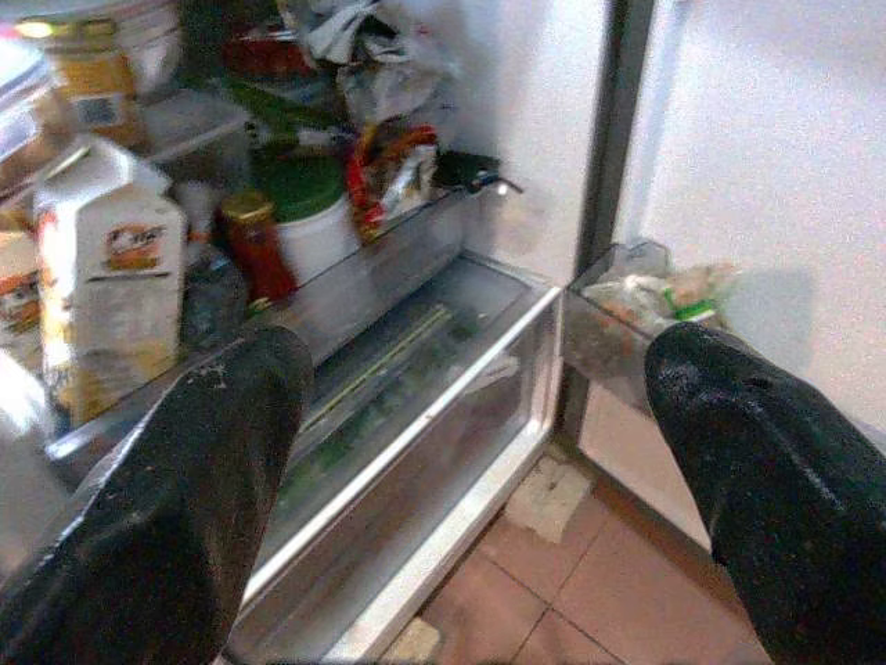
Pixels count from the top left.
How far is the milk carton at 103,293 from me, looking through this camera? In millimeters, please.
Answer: Its depth is about 383mm.
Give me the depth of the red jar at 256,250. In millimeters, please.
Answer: 474mm.
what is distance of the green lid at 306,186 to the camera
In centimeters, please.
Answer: The camera is 50.5cm from the green lid at 306,186.
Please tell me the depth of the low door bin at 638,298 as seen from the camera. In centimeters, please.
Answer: Depth: 48.9cm.
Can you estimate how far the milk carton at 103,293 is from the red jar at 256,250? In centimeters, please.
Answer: Estimated: 12.5cm.
